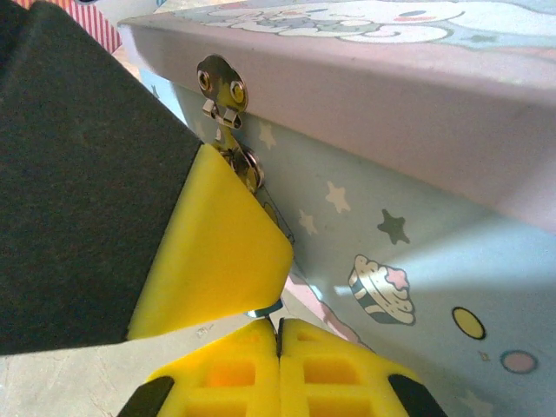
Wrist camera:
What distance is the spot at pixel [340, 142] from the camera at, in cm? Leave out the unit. 6.0
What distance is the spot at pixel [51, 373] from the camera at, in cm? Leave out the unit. 23.5
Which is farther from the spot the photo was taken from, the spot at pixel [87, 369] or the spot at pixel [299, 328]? spot at pixel [87, 369]
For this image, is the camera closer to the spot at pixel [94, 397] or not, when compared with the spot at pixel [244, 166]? No
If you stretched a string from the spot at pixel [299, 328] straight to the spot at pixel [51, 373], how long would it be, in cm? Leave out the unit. 23.7
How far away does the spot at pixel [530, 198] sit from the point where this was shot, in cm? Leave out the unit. 4.1
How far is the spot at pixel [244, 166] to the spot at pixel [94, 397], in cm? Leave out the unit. 19.9
